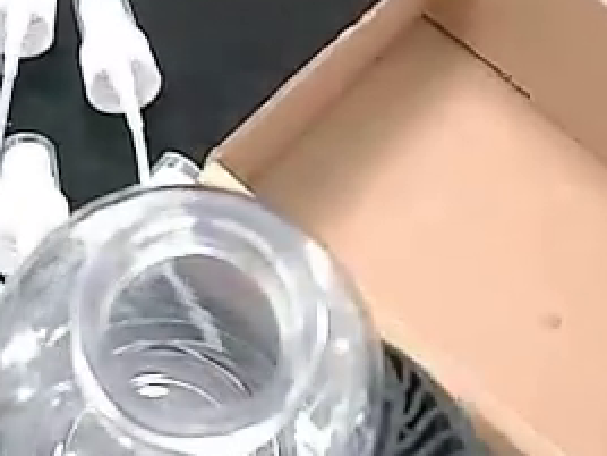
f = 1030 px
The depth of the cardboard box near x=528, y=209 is 34 cm.
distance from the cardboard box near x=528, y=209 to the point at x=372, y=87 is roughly 6 cm
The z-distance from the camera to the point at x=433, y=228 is 33 cm.
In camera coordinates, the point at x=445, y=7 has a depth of 36 cm.
